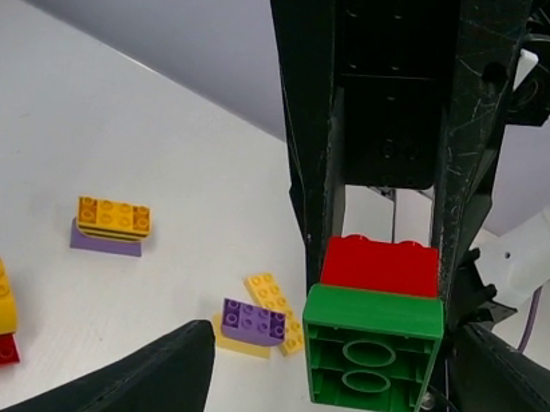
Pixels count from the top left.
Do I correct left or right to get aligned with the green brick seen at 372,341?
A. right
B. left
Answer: A
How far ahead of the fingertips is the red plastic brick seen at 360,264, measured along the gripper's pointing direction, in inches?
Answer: 0.4 in.
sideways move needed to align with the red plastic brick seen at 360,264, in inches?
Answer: 0.3 in right.
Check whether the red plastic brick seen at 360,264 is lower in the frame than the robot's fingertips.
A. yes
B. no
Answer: B
